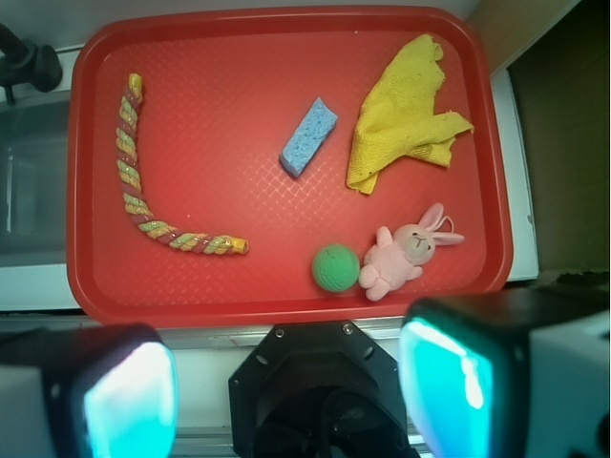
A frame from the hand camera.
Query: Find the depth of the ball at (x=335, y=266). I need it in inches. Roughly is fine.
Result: 10 inches.
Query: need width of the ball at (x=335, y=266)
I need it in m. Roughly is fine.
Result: 0.04 meters.
